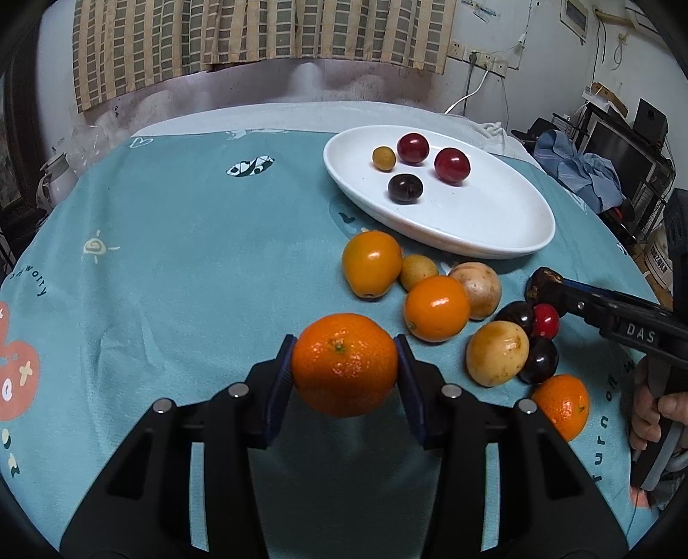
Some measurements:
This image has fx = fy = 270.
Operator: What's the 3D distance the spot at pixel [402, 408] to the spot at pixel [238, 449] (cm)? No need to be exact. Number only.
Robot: 9
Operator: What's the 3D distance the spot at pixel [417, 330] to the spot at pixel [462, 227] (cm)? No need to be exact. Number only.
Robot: 13
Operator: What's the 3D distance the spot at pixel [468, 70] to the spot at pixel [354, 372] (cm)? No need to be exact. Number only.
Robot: 125
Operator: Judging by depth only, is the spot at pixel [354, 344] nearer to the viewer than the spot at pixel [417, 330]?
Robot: yes
